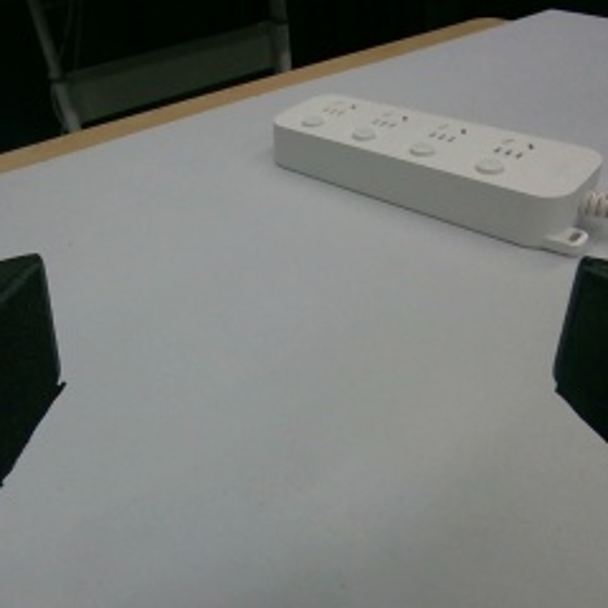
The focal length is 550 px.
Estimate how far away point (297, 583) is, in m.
0.171
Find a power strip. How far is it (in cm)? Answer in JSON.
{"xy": [497, 181], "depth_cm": 29.5}
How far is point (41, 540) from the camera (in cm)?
19.1
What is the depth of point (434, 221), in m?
0.329
